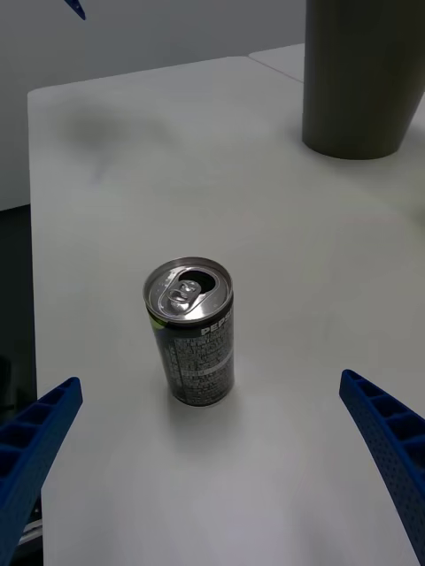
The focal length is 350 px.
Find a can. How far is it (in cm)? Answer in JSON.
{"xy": [190, 313], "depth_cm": 18.4}
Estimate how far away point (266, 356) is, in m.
0.28
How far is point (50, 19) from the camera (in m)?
1.05
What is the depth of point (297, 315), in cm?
30.6
